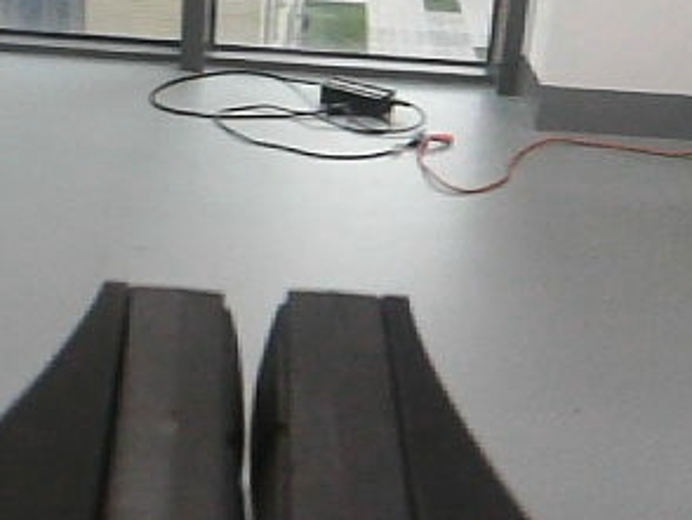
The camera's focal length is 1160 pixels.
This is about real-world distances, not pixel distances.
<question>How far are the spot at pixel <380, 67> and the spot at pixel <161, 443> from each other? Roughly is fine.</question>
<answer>The distance is about 3.0 m.</answer>
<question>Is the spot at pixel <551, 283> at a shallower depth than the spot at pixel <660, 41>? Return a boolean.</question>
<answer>True</answer>
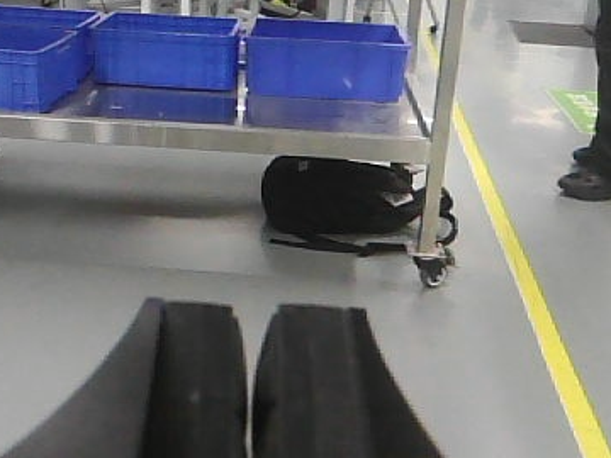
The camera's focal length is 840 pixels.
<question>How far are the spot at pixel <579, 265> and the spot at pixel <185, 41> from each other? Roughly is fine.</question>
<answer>The distance is about 1.2 m.</answer>
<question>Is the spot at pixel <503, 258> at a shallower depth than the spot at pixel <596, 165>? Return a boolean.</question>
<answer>True</answer>
